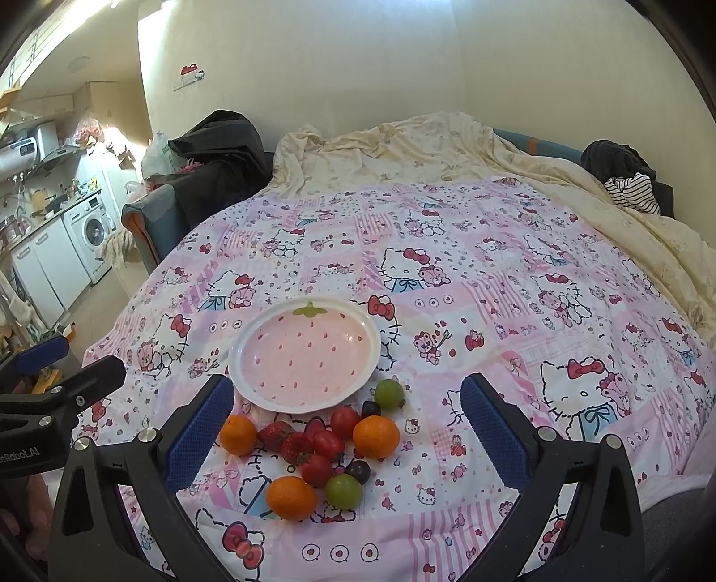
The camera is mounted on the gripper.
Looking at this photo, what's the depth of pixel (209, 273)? 20.0 inches.
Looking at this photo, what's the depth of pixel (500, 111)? 42.1 inches.
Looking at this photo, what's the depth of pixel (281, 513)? 6.5 inches.
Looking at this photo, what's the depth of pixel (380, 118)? 54.4 inches.
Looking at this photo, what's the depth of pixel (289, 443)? 9.0 inches.
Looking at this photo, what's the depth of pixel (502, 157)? 38.9 inches.
